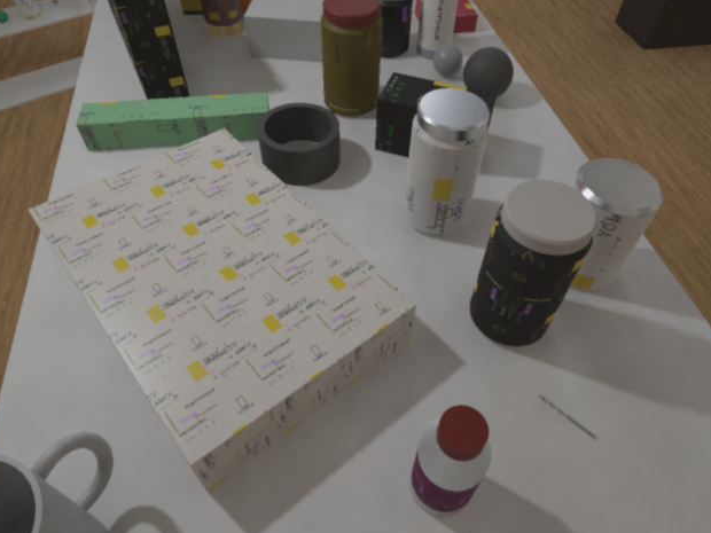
**Question:** At what distance from the camera does the jar at pixel x=351, y=52 appear? Round it. Write numbers in words.
**Answer:** Sixty-one centimetres

**Question:** At what distance from the camera does the mug at pixel x=2, y=498 appear? Round it. Write numbers in words.
**Answer:** Thirty-four centimetres

**Question:** is the surface at x=326, y=349 more distant from the lens than the surface at x=100, y=441
**Answer:** Yes

**Question:** How far from the jar at pixel x=351, y=52 is the surface at x=451, y=462? Round it. Write numbers in words.
**Answer:** Forty-eight centimetres

**Question:** In terms of distance to the camera, which is greater: the surface at x=682, y=139 or the surface at x=434, y=472?
**Answer:** The surface at x=682, y=139

**Question:** If I drew a straight line from the surface at x=326, y=349 to the mug at pixel x=2, y=498, how long would it be? Round it. Write numbers in words.
**Answer:** Twenty-two centimetres

**Question:** How far off is the surface at x=451, y=462 from whoever took this picture? Round it. Write numbers in words.
**Answer:** Thirty-two centimetres

**Question:** The surface at x=101, y=517 is how far from the camera? Round it. Write numbers in words.
**Answer:** Thirty-eight centimetres

